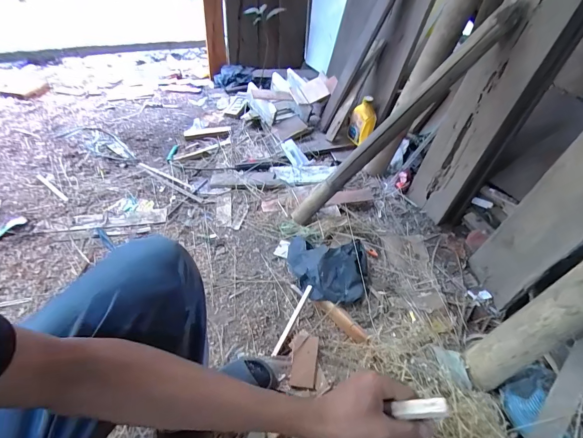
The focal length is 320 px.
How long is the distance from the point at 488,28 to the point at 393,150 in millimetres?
535

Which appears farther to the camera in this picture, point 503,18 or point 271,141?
point 271,141

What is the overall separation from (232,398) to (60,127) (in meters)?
1.512

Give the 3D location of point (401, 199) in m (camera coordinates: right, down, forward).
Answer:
(0.417, -0.073, 1.192)

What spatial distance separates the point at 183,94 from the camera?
170.7 centimetres

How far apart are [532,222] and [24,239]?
142.6 cm

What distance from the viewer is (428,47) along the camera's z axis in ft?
3.285

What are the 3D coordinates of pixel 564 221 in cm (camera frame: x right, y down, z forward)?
(64.3, 0.5, 74.2)

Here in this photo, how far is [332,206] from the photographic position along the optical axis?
1.114 m

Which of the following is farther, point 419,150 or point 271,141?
point 271,141

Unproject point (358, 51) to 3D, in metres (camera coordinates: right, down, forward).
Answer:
(0.278, -0.692, 1.306)

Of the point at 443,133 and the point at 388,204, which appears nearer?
the point at 443,133

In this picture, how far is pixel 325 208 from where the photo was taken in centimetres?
111.6

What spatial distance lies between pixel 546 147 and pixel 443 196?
34.7 cm

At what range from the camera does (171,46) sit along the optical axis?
210.5 cm

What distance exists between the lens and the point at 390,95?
4.387ft

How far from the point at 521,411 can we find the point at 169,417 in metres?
0.706

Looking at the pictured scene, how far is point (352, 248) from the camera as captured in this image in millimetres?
923

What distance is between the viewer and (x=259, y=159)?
1357mm

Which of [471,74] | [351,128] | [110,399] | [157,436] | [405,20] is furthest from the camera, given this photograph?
[351,128]

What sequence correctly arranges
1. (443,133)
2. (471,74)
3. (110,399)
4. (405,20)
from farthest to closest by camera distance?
(405,20) > (443,133) > (471,74) > (110,399)

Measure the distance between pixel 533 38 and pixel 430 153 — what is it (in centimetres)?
41.4

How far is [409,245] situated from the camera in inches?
39.85
